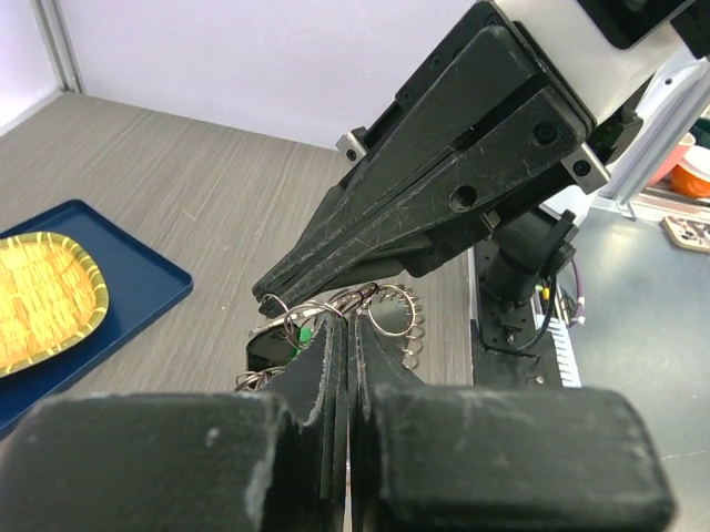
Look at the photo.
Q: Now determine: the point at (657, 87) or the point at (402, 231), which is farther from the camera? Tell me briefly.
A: The farther one is the point at (657, 87).
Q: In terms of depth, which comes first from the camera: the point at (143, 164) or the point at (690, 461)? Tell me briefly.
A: The point at (690, 461) is in front.
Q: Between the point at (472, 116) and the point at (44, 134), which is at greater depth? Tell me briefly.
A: The more distant is the point at (44, 134).
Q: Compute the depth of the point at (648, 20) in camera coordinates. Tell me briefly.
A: Estimated at 0.126 meters.
